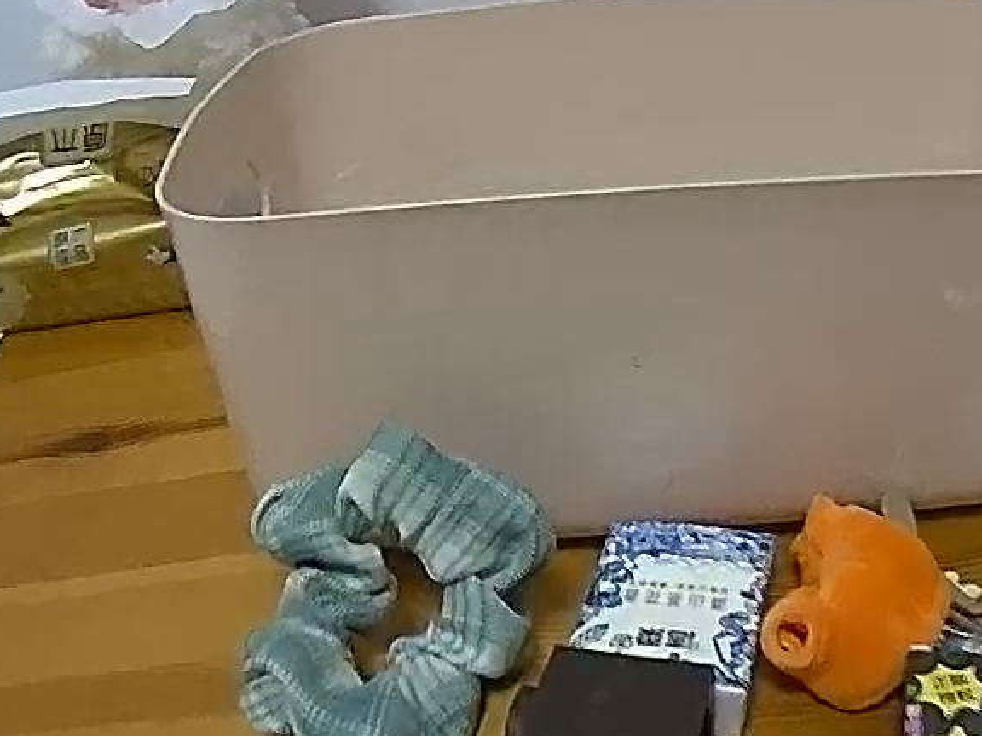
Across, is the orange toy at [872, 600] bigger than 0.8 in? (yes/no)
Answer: yes
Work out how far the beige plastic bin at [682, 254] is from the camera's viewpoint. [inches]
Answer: 12.3 in
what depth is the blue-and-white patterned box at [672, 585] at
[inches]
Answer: 13.2 in
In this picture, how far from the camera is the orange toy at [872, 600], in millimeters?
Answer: 317 mm
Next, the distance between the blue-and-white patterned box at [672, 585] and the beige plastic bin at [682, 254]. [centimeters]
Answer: 8.7 cm
